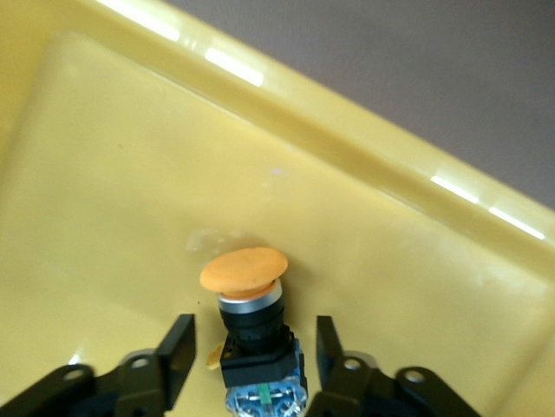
What's the distance to the point at (184, 235) from the camera position (metres)? Answer in JSON.
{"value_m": 0.170}
Length of the straight line joining the point at (298, 144) and the yellow tray at (130, 174) (metres)? Answer in JSON.
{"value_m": 0.084}
What distance is there between the orange-yellow-capped button at (247, 292) and the point at (523, 301) (metres)? Answer in JSON.
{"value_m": 0.143}
In this picture, how far from the camera is the orange-yellow-capped button at (247, 292) (metres)? Answer in JSON.
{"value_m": 0.146}
The yellow tray at (130, 174) — depth (metres)? Answer in JSON.
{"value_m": 0.165}
distance from camera to the point at (466, 323) (metres)? Answer in JSON.
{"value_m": 0.175}
